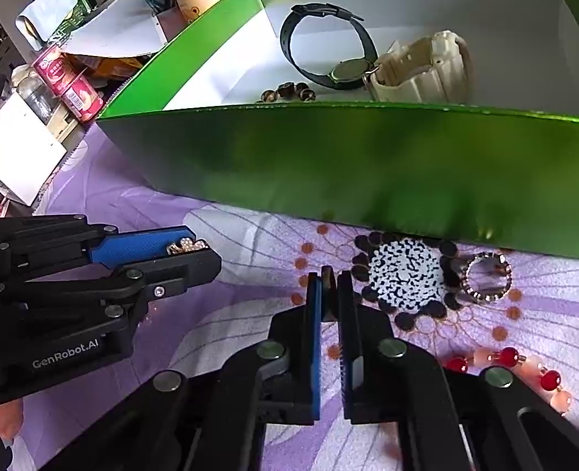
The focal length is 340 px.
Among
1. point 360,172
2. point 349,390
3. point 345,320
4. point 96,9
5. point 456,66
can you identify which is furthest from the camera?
point 96,9

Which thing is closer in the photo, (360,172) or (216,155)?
(360,172)

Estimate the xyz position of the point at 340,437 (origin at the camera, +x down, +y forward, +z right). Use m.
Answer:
(0.078, 0.114, 0.017)

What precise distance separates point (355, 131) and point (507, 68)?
15.9 cm

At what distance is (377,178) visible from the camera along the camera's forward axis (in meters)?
0.119

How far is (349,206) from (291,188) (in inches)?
1.05

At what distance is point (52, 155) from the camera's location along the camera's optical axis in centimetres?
38.0

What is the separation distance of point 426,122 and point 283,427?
0.124 metres

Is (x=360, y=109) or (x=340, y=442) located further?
(x=340, y=442)

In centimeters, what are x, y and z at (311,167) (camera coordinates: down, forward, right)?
(-2.6, 13.0, 0.9)

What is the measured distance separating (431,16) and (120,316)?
290 millimetres

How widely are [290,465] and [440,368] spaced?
0.082 metres

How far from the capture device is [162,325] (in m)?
0.173

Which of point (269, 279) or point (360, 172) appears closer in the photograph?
point (360, 172)

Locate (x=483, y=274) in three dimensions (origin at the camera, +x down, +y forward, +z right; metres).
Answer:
(0.018, 0.122, 0.078)

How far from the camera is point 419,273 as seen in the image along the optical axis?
0.445ft

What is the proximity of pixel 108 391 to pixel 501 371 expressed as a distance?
19.2 cm

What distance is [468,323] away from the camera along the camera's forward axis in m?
0.117

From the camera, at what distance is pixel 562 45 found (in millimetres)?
160

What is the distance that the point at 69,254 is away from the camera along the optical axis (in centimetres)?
15.4

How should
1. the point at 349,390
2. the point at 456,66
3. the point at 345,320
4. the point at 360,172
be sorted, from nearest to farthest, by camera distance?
1. the point at 349,390
2. the point at 345,320
3. the point at 360,172
4. the point at 456,66

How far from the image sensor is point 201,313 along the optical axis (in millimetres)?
168

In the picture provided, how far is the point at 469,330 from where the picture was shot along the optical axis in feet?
0.379
